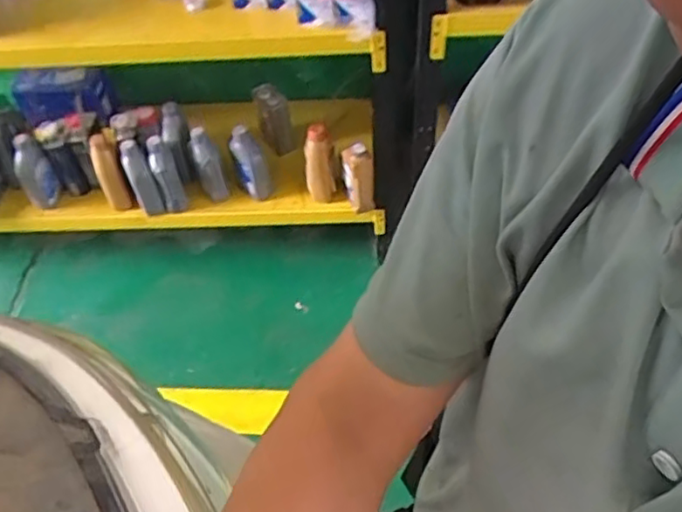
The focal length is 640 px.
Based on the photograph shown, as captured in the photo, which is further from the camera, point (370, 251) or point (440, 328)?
point (370, 251)

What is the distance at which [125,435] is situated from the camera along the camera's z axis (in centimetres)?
55.3

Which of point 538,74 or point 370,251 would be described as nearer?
point 538,74

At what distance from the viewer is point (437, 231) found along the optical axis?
0.333 meters

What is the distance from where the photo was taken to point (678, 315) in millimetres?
207

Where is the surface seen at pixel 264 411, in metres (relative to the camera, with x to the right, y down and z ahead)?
(-0.193, 0.391, 1.607)

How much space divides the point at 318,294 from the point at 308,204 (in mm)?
260

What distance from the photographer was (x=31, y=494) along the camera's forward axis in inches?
20.77

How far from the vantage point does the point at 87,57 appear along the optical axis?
1.375 m

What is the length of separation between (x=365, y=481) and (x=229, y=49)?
1.207 meters

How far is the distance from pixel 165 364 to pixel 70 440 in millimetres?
1269

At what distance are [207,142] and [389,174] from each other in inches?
19.68

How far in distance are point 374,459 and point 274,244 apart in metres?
1.464

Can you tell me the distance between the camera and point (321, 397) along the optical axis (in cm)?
37.3

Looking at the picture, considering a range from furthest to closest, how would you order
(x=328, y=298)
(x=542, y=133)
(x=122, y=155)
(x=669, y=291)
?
(x=328, y=298)
(x=122, y=155)
(x=542, y=133)
(x=669, y=291)

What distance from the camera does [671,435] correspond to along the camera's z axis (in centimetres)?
23.3

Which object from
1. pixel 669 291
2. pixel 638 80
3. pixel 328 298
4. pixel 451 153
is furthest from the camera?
pixel 328 298

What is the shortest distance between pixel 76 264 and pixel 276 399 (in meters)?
0.764

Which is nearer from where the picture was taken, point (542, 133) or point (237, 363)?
point (542, 133)

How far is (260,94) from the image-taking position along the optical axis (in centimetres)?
179.9

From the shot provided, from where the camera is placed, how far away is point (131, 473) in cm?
52.9

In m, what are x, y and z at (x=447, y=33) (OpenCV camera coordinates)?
(0.210, -0.439, 1.271)

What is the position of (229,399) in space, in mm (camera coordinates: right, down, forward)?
(-282, 362, 1613)
